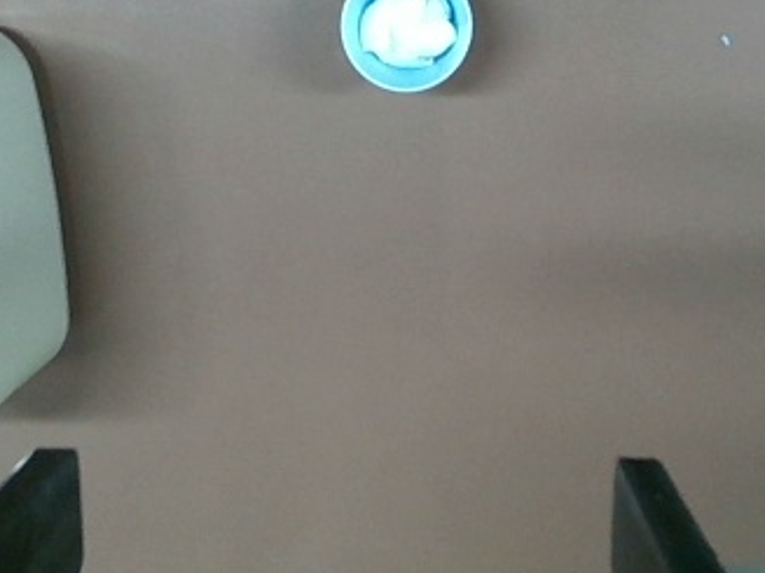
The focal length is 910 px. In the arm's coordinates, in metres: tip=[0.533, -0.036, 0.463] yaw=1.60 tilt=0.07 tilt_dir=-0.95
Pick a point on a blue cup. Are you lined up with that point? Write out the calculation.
Blue cup: pixel (408, 26)
Where the gripper would land: (430, 168)
Gap right in the picture ≈ -0.011 m
Gap up in the picture ≈ 0.096 m
Picture right, in the arm's axes = (cos(yaw), sin(yaw)) = (cos(1.60), sin(1.60)) = (-0.029, 1.000)
Picture up, in the arm's axes = (-sin(yaw), cos(yaw)) = (-1.000, -0.029)
Move = gap right × picture right + gap up × picture up = -0.011 × (-0.029, 1.000) + 0.096 × (-1.000, -0.029) = (-0.096, -0.014) m
New position = tip + move = (0.533, -0.036) + (-0.096, -0.014) = (0.437, -0.050) m
Distance to move = √((-0.096)² + (-0.014)²) = 0.097 m
Lined up (within 0.02 m)? 0.097 ≥ 0.02, so no
